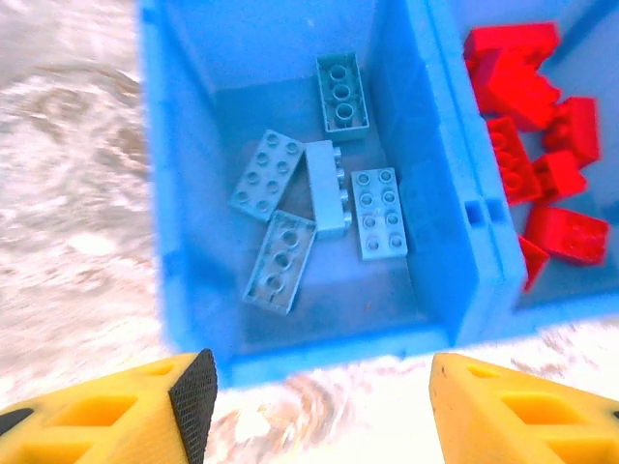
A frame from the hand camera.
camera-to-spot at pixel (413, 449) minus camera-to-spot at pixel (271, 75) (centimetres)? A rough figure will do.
-5 centimetres
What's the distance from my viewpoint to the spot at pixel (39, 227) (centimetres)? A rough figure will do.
29 centimetres
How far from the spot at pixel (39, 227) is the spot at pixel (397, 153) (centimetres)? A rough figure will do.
28 centimetres
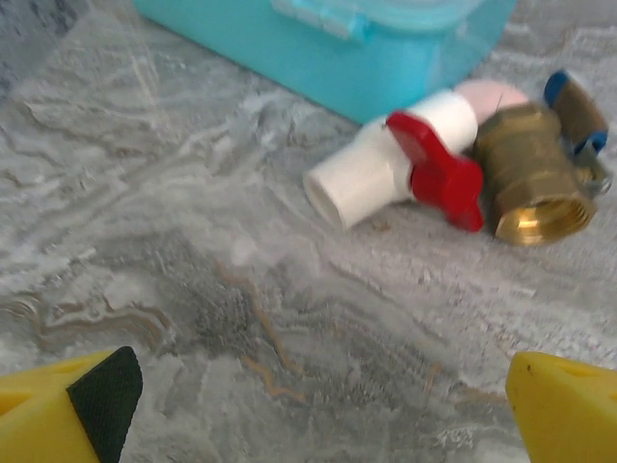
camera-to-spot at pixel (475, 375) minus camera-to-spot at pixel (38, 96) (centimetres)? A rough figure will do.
-10 centimetres
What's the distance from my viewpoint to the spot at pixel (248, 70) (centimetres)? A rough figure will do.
25 centimetres
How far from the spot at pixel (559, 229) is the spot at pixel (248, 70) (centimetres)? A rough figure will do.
21 centimetres
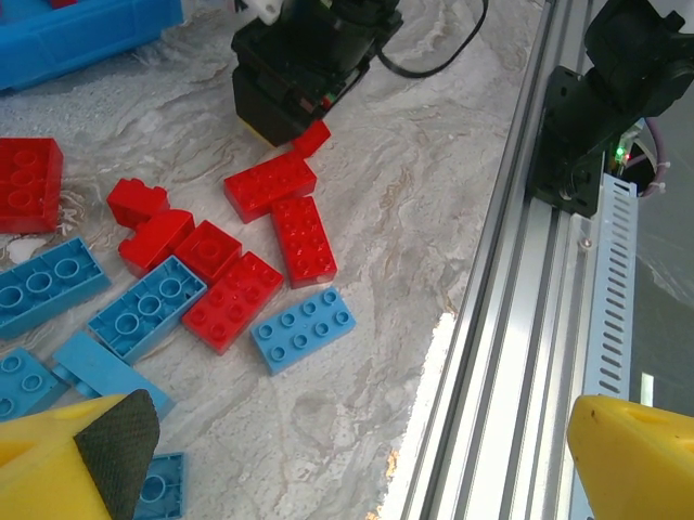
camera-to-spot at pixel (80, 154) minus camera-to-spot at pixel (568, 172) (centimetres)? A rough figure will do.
-10 centimetres
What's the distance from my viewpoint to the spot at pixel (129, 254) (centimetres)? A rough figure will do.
26 centimetres
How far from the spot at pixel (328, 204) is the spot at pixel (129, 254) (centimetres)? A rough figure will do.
15 centimetres
